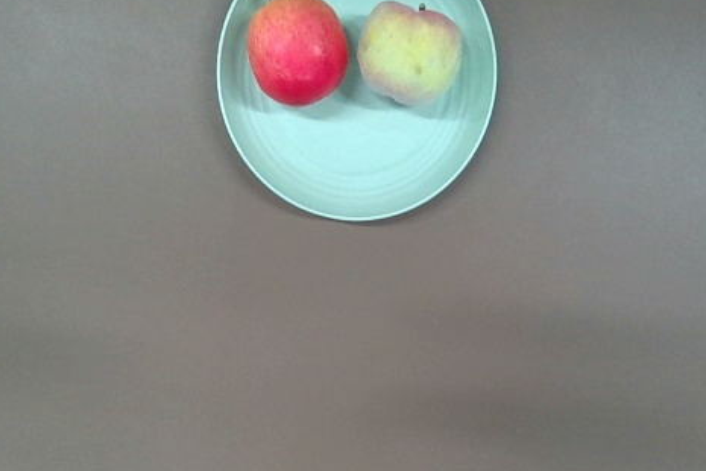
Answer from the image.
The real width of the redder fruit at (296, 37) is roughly 78 millimetres.
